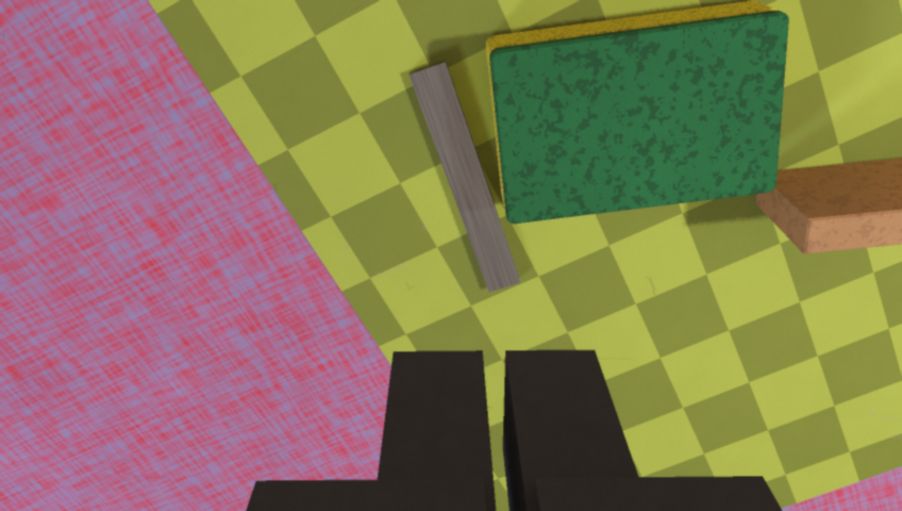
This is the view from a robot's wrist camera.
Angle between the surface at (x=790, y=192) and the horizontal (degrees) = 90
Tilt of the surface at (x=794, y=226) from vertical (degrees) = 0
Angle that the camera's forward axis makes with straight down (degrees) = 27
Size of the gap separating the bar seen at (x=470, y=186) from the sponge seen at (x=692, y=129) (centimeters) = 0.4
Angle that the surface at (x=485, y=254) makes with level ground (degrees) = 0
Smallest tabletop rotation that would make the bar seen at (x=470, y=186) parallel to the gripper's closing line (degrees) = 72
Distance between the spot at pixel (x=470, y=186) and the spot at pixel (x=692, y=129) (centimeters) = 8.8
